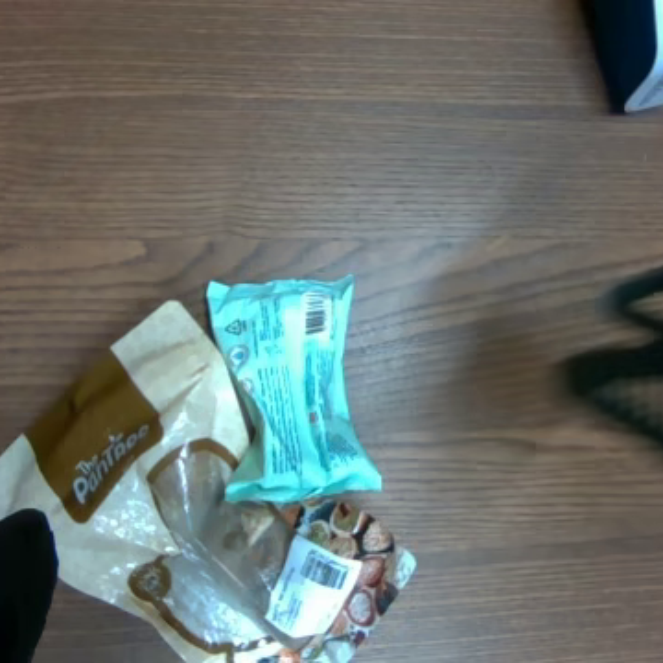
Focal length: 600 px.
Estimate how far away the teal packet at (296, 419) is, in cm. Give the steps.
Actual span ≈ 12.3 cm
Edge pixels: (283, 281), (304, 497)
Span in pixels = sqrt((304 - 283)^2 + (497 - 281)^2) = 217 px
Distance from the camera = focal length * actual span / span in pixels = 600 * 12.3 / 217 = 34.0 cm
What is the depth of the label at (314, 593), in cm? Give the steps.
Actual span ≈ 3.5 cm
Edge pixels: (279, 578), (341, 605)
Span in pixels = sqrt((341 - 279)^2 + (605 - 578)^2) = 68 px
Distance from the camera = focal length * actual span / span in pixels = 600 * 3.5 / 68 = 30.9 cm
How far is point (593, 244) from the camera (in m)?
0.396
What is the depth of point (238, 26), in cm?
37.0
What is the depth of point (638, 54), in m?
0.367
